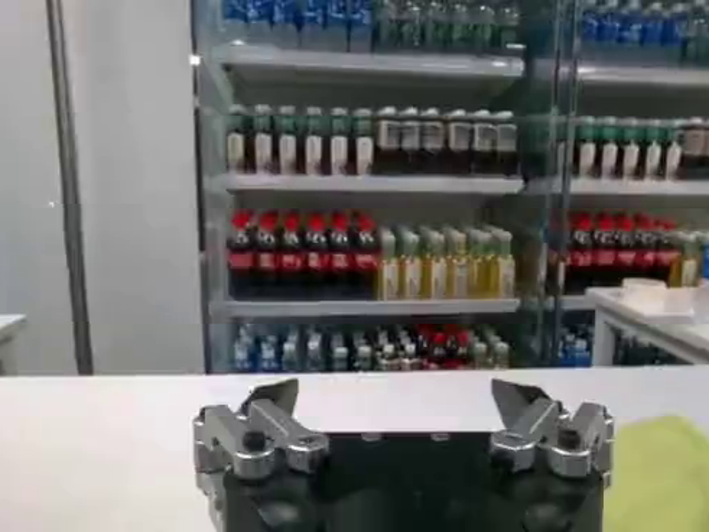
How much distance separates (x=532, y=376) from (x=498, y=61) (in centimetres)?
106.1

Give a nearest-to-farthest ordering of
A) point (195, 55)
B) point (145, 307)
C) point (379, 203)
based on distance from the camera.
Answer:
point (195, 55) → point (379, 203) → point (145, 307)

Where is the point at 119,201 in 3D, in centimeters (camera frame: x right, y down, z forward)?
(-92.4, -25.2, 189.8)

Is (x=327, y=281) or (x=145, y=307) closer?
(x=327, y=281)

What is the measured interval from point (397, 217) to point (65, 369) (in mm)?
1485

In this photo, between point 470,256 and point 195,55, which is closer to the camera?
point 195,55

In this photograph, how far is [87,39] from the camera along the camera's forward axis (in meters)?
1.818

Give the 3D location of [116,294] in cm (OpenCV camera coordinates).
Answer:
(-96.0, 11.4, 194.3)

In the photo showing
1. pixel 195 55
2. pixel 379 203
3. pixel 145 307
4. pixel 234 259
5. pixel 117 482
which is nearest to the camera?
pixel 117 482

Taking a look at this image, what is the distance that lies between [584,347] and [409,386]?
1070 mm

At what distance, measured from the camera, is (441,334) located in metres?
1.448

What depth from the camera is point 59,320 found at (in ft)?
6.368

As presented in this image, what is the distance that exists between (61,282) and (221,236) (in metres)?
0.968

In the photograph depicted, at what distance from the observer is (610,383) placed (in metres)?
0.659

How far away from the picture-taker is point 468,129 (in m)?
1.416

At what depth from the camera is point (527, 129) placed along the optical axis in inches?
54.82

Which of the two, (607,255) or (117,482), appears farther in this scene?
(607,255)

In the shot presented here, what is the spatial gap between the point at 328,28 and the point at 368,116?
27.2 centimetres

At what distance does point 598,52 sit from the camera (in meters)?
1.465

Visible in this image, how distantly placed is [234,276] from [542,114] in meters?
0.992

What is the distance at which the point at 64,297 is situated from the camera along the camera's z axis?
192.9 cm

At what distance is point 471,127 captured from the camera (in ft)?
4.645

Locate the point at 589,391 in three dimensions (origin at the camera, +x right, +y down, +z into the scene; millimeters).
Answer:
(321, 170, 635)
